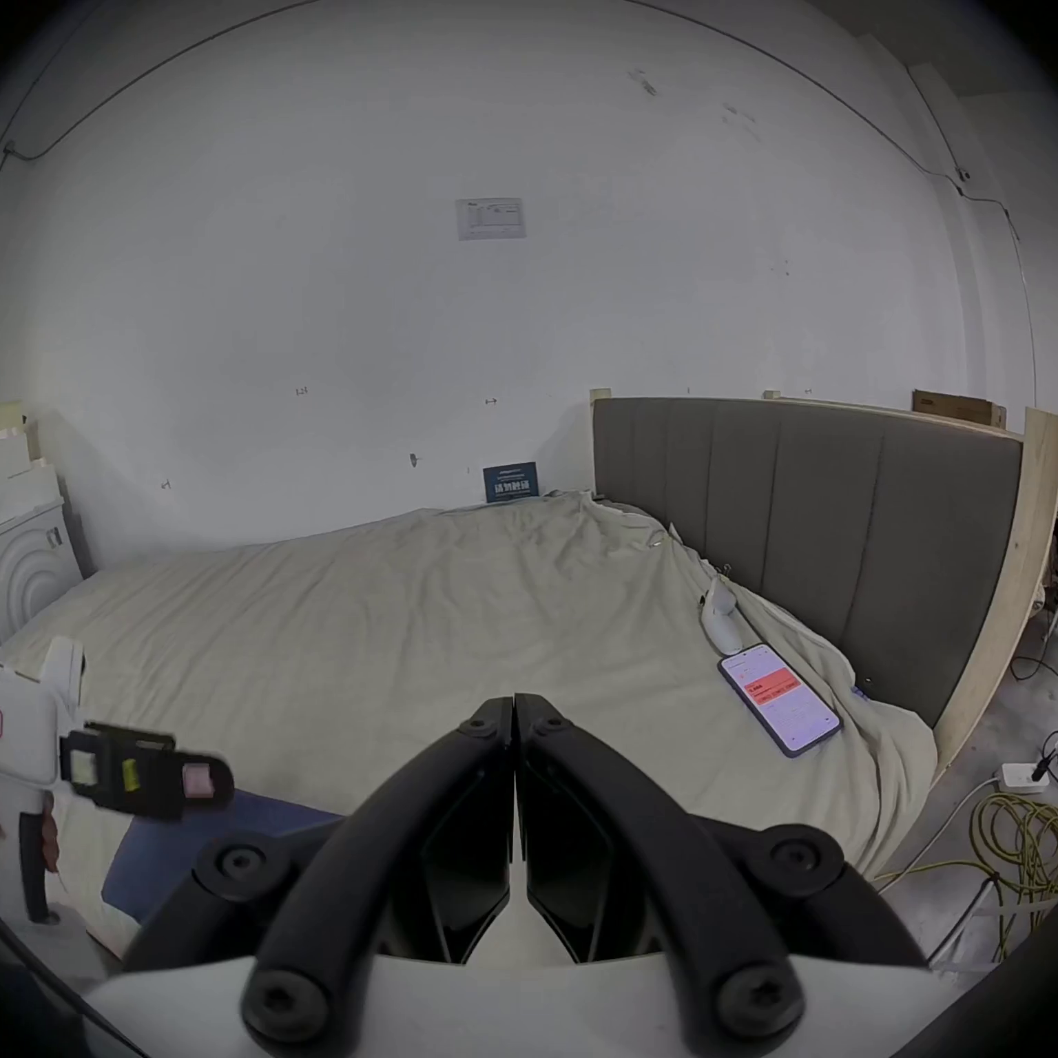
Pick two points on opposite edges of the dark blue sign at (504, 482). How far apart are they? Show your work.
True size ≈ 17.6 cm
Endpoints: (485, 485), (537, 479)
Size in the image = √((537 - 485)² + (485 - 479)²) = 52 px
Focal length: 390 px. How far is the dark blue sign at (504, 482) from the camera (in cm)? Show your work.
Depth = focal length × true size / size in the image = 390 × 17.6 / 52 = 132.0 cm
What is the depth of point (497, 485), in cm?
129.8
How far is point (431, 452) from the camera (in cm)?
122.6
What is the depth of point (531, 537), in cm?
88.9
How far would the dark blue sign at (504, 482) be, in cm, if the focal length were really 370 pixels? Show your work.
Depth = focal length × true size / size in the image = 370 × 17.6 / 52 = 125.2 cm
